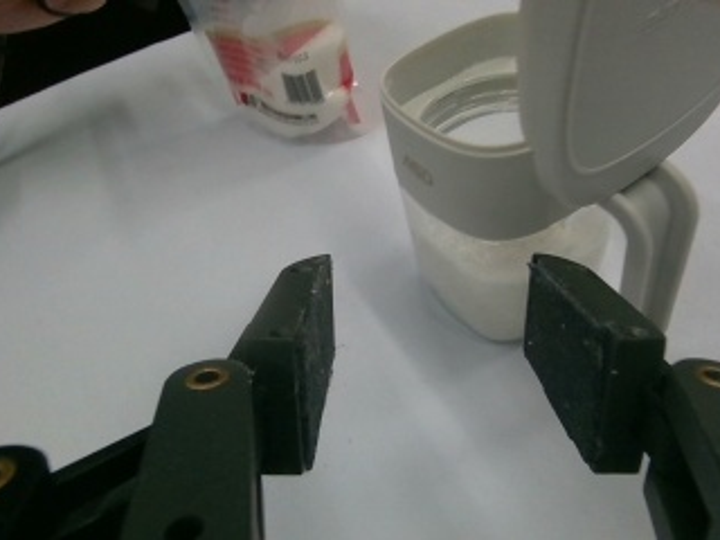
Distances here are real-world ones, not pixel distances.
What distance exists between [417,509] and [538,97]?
14.4 centimetres

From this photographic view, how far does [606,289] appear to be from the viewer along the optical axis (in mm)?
83

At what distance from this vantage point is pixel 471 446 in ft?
0.60

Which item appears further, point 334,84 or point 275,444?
point 334,84

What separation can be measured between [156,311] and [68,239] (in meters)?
0.11

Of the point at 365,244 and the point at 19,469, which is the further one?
the point at 365,244

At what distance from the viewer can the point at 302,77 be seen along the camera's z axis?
29.9cm

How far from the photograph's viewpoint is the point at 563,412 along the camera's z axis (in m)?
0.08

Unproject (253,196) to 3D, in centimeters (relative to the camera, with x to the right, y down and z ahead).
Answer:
(-6.8, -4.7, 31.8)

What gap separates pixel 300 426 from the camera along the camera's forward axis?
0.245 ft

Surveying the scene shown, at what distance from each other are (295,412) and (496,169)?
9.4 centimetres

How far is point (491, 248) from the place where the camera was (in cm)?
16.4

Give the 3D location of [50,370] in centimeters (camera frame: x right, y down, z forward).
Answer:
(-16.0, 5.2, 26.4)

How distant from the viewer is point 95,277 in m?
0.30

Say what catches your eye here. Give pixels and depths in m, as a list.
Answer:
- pouch (282, 59): 0.297 m
- container (491, 203): 0.147 m

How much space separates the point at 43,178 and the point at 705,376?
0.45 meters

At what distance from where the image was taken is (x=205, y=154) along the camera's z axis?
363 mm

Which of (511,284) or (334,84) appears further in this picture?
(334,84)
